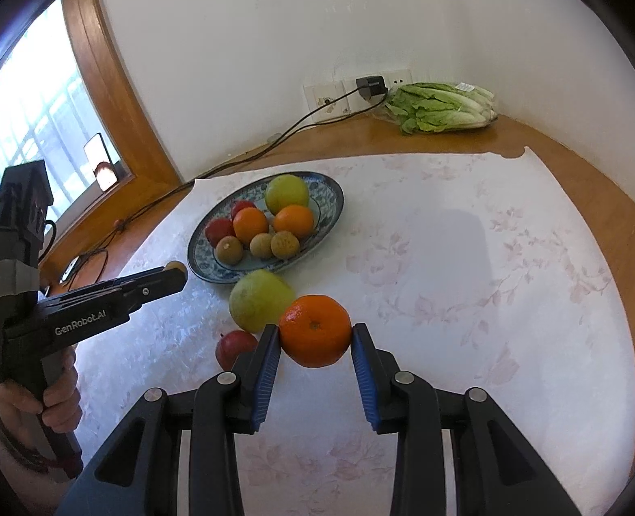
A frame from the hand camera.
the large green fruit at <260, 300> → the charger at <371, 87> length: 47 cm
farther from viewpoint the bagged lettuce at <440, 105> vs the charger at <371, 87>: the charger
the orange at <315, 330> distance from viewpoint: 11 cm
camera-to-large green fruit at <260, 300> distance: 15 cm
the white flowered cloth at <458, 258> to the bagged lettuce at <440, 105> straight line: 32 cm
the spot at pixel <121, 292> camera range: 10 cm
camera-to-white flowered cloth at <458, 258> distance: 17 cm
